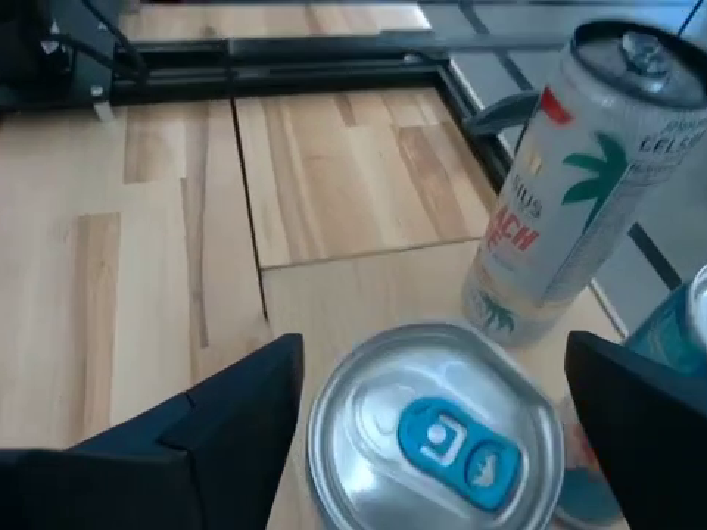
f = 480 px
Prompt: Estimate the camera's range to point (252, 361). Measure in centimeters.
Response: Around 9.0cm.

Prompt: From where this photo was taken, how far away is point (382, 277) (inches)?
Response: Approximately 11.2in.

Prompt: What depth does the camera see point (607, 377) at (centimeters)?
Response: Maybe 8.5cm.

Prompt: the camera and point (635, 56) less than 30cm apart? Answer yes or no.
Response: yes

